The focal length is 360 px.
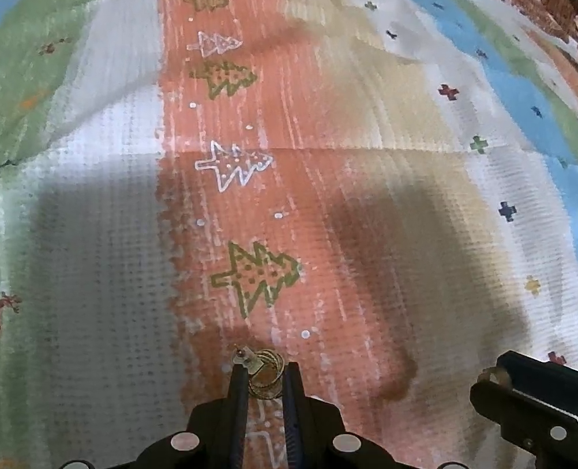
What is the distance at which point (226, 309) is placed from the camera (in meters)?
0.157

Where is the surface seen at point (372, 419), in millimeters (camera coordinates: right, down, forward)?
(40, 84, 145)

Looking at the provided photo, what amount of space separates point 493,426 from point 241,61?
281 millimetres

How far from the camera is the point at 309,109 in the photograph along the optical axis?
0.228 metres

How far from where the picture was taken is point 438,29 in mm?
354

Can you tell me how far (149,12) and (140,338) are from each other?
0.283 m

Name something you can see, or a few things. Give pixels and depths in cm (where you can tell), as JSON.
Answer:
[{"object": "striped cloth", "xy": [85, 256], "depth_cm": 15.4}, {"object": "small gold wire earring", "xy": [262, 371]}]

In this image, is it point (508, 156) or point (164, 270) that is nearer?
point (164, 270)

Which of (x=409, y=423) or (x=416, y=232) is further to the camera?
(x=416, y=232)

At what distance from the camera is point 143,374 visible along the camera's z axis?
135 mm

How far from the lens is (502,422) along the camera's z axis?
0.109 meters

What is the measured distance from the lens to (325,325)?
163 mm

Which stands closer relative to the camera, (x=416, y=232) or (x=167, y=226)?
(x=167, y=226)

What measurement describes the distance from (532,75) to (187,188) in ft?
1.647

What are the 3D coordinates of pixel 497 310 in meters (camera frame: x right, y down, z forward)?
(0.131, 0.042, 0.190)

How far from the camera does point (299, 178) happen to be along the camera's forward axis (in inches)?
7.88

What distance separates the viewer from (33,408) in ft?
0.373

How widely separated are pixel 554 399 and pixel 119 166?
0.815 ft
